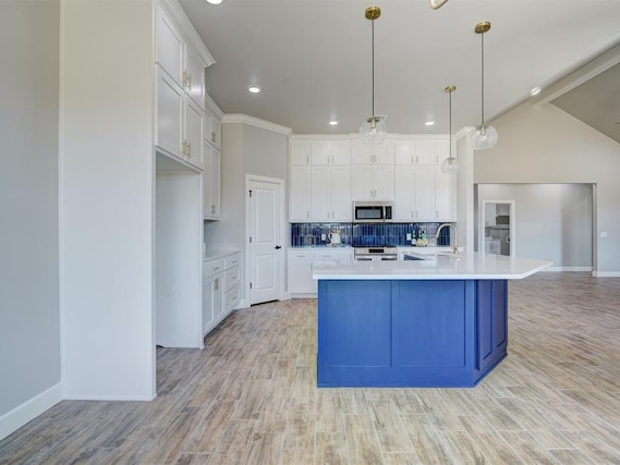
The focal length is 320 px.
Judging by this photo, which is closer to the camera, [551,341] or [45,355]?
[45,355]

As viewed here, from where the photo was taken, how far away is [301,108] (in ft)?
15.5

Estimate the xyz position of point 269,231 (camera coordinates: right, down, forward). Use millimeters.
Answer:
(-660, -19, 5380)

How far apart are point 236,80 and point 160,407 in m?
3.41

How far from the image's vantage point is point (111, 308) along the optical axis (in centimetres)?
234

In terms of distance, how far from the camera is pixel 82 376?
7.75 ft

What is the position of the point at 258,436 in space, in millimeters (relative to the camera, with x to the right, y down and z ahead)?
(-300, 1203, 1923)

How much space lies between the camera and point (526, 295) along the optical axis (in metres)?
5.77

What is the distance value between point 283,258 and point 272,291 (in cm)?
58

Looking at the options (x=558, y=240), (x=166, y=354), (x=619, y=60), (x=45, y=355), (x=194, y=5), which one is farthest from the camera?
(x=558, y=240)

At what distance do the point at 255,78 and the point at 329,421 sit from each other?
3577 millimetres

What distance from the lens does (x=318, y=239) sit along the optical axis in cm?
626

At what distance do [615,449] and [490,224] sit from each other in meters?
9.03

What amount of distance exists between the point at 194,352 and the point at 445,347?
2356 mm

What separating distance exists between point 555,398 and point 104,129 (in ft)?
12.3

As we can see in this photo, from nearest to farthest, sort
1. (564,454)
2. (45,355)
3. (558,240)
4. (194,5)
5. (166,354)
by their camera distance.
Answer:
(564,454) → (45,355) → (194,5) → (166,354) → (558,240)

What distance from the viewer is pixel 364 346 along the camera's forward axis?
8.15 feet

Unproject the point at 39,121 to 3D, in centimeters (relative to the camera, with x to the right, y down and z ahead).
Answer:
(-175, -72, 216)

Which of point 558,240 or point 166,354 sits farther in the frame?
point 558,240

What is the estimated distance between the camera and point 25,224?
205cm

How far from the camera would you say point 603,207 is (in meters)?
7.85

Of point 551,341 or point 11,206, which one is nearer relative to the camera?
point 11,206

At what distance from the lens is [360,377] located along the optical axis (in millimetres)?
2489
